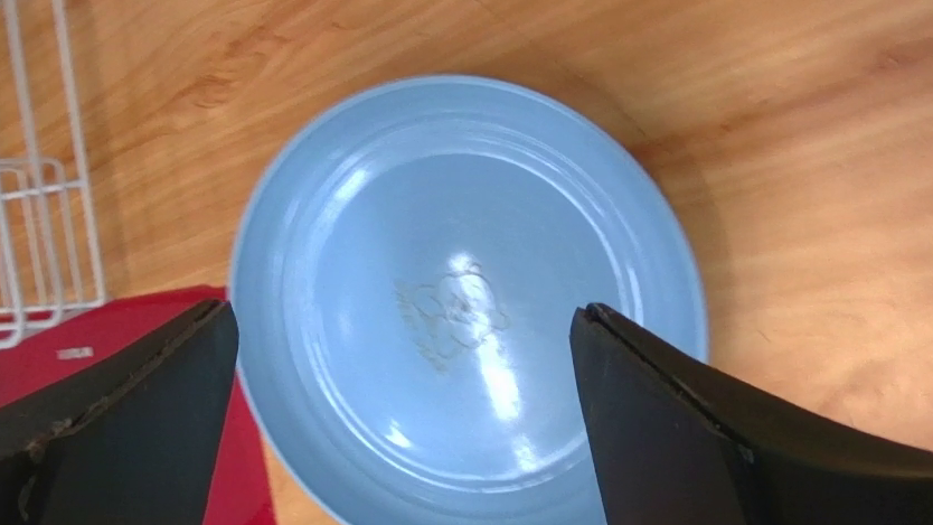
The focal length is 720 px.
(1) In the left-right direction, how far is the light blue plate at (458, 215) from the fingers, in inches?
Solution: 0.9 inches right.
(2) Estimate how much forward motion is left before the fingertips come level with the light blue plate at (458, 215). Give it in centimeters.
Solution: Roughly 11.3 centimeters.
